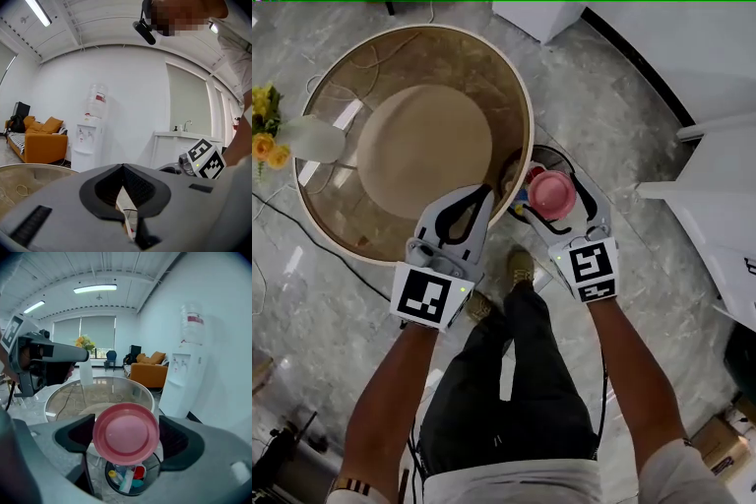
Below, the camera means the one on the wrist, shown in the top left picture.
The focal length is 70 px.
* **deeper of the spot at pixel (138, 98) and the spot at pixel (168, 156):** The spot at pixel (138, 98).
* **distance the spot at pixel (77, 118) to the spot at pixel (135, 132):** 96.7 centimetres.
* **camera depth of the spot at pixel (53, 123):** 96.0 centimetres.
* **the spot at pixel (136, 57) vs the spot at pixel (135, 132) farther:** The spot at pixel (136, 57).
